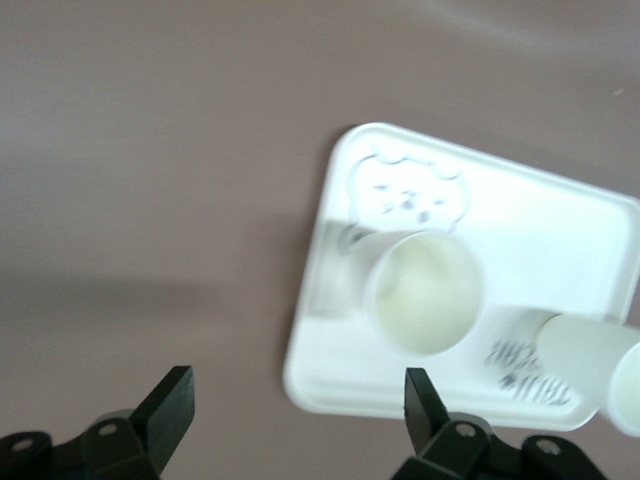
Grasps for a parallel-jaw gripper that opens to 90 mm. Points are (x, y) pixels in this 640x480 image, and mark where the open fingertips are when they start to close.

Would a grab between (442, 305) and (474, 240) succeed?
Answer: No

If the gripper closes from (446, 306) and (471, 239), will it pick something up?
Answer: No

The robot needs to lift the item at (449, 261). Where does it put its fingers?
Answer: [[427, 266], [488, 279]]

